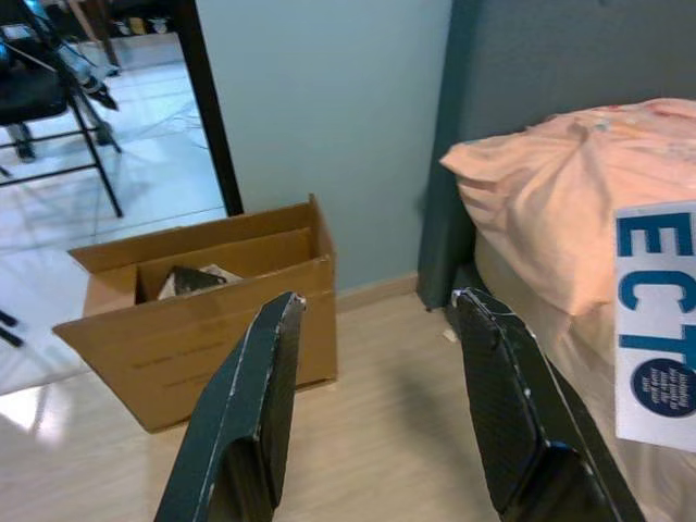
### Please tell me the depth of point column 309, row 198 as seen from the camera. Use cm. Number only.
85.9

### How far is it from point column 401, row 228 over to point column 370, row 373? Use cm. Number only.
33.6

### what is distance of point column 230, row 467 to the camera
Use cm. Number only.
6.5

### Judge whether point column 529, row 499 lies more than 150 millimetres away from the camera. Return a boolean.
False

